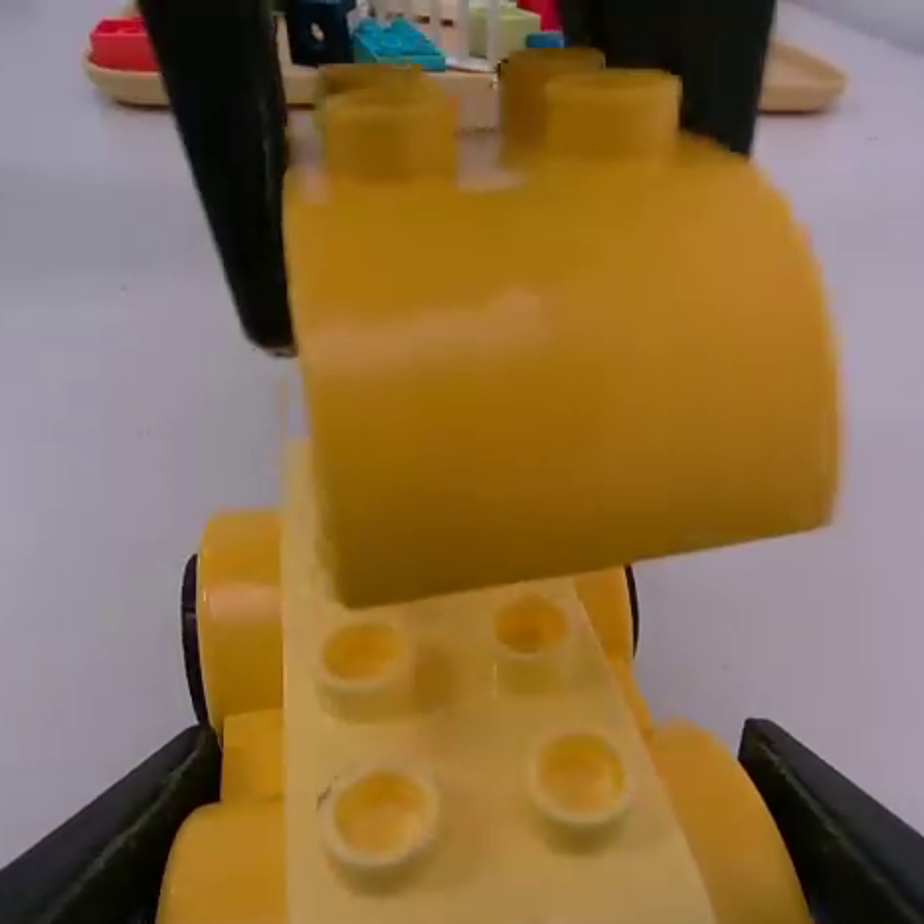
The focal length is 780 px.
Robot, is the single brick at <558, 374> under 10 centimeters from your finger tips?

Yes

